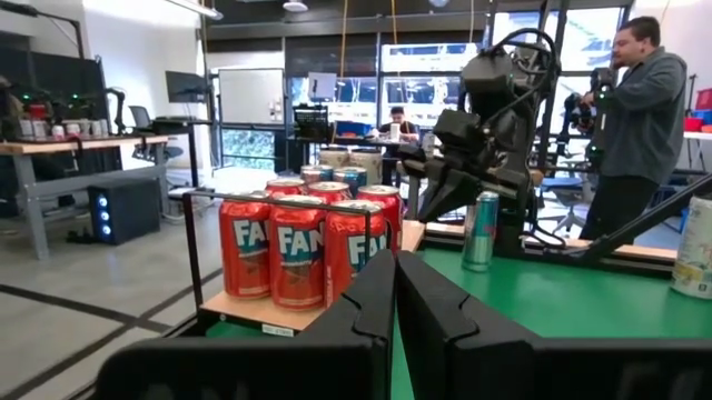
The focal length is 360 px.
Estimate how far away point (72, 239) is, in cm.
279.6
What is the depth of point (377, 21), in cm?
449.0
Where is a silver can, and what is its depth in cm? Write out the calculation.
Location: (481, 217)
Endpoints: (464, 229), (495, 233)
Span in the image = √((495 − 464)² + (233 − 229)²) = 31 px
Real span ≈ 5.3 cm
Distance from the camera = focal length × real span ÷ span in the image = 360 × 5.3 ÷ 31 = 61.5 cm
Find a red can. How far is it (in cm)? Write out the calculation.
Location: (295, 220)
Endpoints: (271, 252), (322, 253)
Span in the image = √((322 − 271)² + (253 − 252)²) = 51 px
Real span ≈ 5.5 cm
Distance from the camera = focal length × real span ÷ span in the image = 360 × 5.5 ÷ 51 = 38.8 cm
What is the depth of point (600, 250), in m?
0.674
